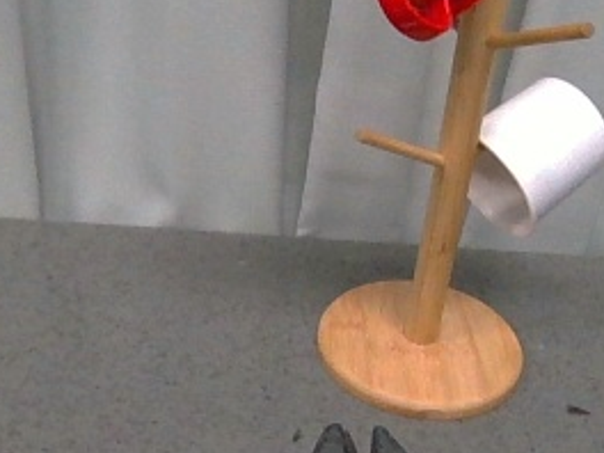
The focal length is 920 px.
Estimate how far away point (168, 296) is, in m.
0.627
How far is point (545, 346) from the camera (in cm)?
60.6
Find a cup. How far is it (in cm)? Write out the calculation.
Position in the image: (543, 140)
Opposite edges: (494, 110), (568, 192)
Size in pixels = √((568 − 494)² + (192 − 110)²) = 110 px
Physical size ≈ 6.1 cm
Distance = focal length × physical size ÷ size in pixels = 920 × 6.1 ÷ 110 = 51.0 cm
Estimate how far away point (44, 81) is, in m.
0.652
